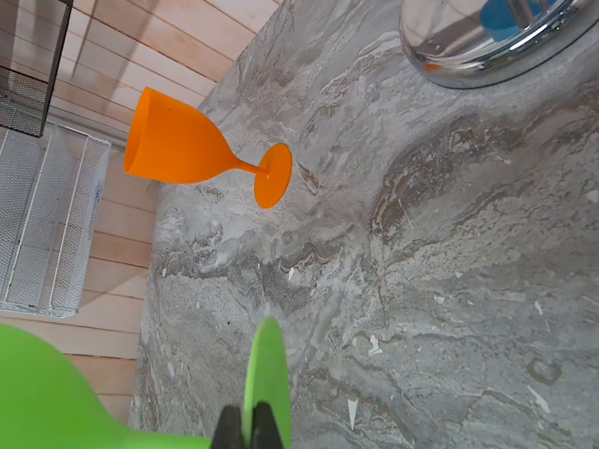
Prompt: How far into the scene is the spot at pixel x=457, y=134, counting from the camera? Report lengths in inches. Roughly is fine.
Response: Maybe 11 inches.

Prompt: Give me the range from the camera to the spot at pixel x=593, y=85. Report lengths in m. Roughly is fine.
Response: 0.22 metres.

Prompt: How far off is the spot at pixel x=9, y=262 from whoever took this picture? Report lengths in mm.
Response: Around 585 millimetres.

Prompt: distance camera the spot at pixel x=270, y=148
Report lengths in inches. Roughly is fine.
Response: It's 19 inches away.

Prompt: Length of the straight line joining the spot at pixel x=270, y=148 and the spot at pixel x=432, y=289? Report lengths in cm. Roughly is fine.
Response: I'd say 27 centimetres.

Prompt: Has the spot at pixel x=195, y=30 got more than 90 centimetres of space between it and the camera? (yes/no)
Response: no

